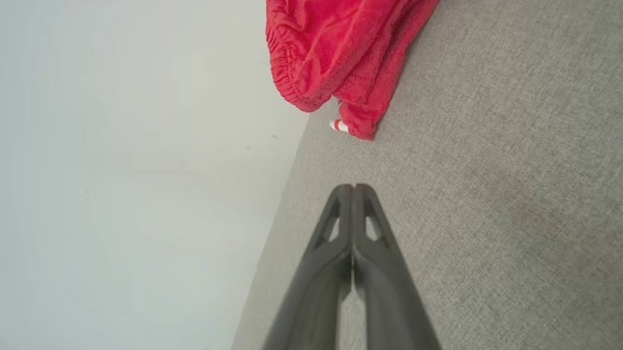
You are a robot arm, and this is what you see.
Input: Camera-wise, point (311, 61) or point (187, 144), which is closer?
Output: Point (311, 61).
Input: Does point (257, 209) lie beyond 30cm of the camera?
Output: Yes.
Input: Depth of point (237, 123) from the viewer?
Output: About 54.6cm.
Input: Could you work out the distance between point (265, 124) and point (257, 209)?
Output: About 15.0cm.
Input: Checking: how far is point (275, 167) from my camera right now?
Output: About 58.6cm.
